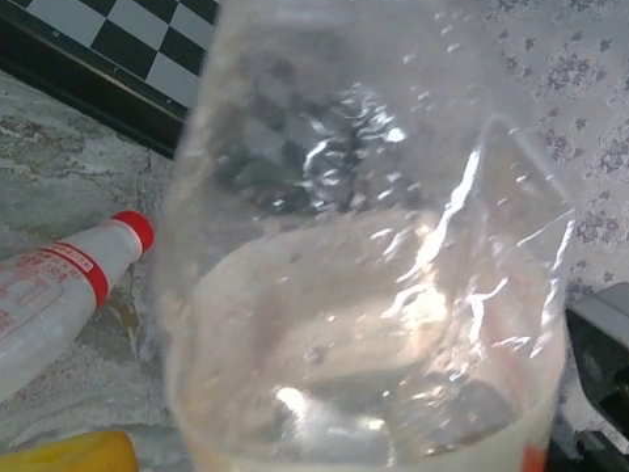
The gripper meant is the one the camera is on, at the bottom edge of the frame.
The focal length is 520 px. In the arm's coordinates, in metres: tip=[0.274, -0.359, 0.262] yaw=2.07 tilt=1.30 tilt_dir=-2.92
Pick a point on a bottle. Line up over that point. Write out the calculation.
Bottle: pixel (25, 308)
Going straight down, the gripper lands: below the picture
Offset right in the picture ≈ -0.054 m
Offset up in the picture ≈ 0.106 m
Picture right, in the arm's axes = (cos(yaw), sin(yaw)) = (cos(2.07), sin(2.07)) = (-0.479, 0.878)
Picture up, in the arm's axes = (-sin(yaw), cos(yaw)) = (-0.878, -0.479)
Move = offset right × picture right + offset up × picture up = -0.054 × (-0.479, 0.878) + 0.106 × (-0.878, -0.479) = (-0.067, -0.098) m
Goal = tip + move = (0.274, -0.359) + (-0.067, -0.098) = (0.207, -0.457) m
Length of the move = √((-0.067)² + (-0.098)²) = 0.119 m
Lined up before the move (within 0.02 m)? 0.119 ≥ 0.02, so no
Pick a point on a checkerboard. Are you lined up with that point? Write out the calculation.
Checkerboard: pixel (115, 8)
Going straight down, the gripper lands: below the picture
Offset right in the picture ≈ -0.105 m
Offset up in the picture ≈ 0.368 m
Picture right, in the arm's axes = (cos(yaw), sin(yaw)) = (cos(2.07), sin(2.07)) = (-0.479, 0.878)
Picture up, in the arm's axes = (-sin(yaw), cos(yaw)) = (-0.878, -0.479)
Move = offset right × picture right + offset up × picture up = -0.105 × (-0.479, 0.878) + 0.368 × (-0.878, -0.479) = (-0.273, -0.268) m
Goal = tip + move = (0.274, -0.359) + (-0.273, -0.268) = (0.001, -0.627) m
Length of the move = √((-0.273)² + (-0.268)²) = 0.383 m
Lined up (within 0.02 m)? 0.383 ≥ 0.02, so no
